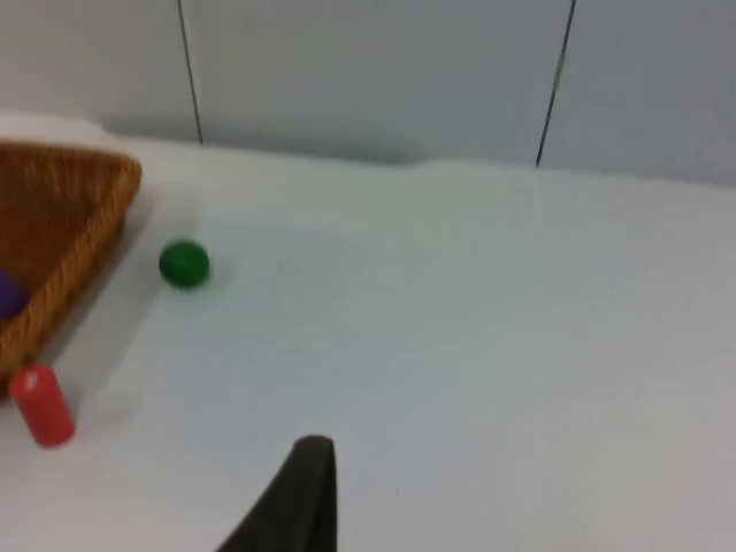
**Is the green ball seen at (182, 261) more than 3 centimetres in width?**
yes

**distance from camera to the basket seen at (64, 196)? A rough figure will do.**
71 centimetres

